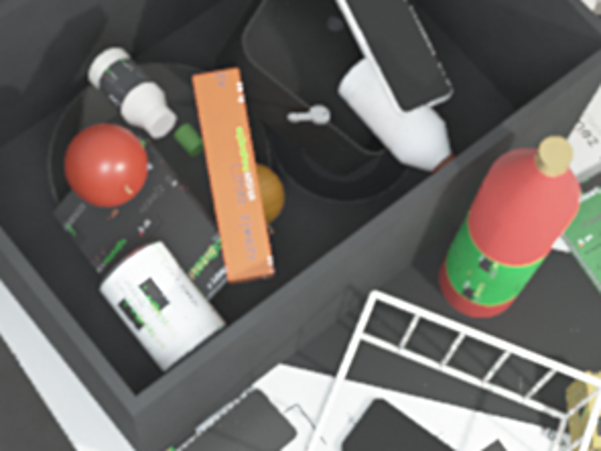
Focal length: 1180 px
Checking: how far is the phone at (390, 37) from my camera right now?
The camera sees the phone at (390, 37) at a depth of 1.21 meters.
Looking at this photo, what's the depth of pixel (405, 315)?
The distance between the lens and pixel (405, 315) is 1.28 meters.
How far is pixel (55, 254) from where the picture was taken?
Relative to the camera, pixel (55, 254) sits at a depth of 1.28 meters.
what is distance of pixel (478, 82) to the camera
Measured from the camera, pixel (478, 82) is 1.40 meters away.
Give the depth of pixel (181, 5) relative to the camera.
The z-distance from the camera to pixel (181, 5) is 1.36 meters.
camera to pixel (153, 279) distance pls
Measured from the camera, pixel (153, 279) is 1.10 meters away.
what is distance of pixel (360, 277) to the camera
The z-distance from the camera to pixel (360, 277) is 1.18 meters.
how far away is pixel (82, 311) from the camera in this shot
Pixel (82, 311) sits 1.26 meters from the camera.
